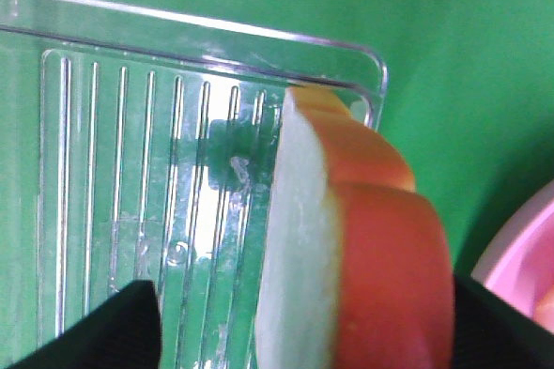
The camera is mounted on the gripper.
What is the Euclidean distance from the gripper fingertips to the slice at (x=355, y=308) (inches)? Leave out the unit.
2.0

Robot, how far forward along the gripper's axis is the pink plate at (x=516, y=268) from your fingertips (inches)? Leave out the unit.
3.0

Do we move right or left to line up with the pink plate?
right

